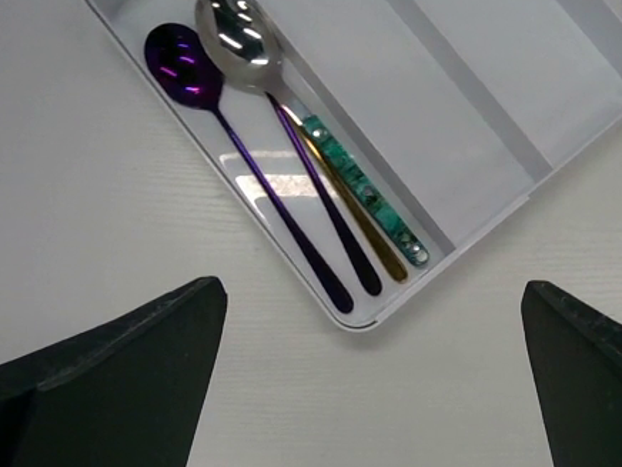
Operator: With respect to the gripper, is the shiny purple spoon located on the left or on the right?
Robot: left
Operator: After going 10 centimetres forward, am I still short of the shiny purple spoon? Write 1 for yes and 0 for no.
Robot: 1
